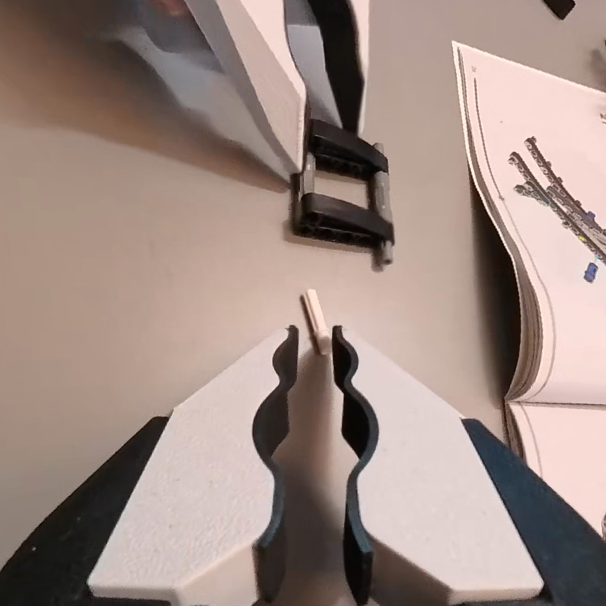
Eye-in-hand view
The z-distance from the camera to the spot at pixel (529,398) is 167 mm.
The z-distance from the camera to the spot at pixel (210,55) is 200 mm.
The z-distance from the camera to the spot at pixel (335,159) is 191 mm.
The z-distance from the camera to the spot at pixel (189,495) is 73 mm.
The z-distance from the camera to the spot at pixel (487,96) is 244 mm.
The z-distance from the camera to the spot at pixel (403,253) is 188 mm.
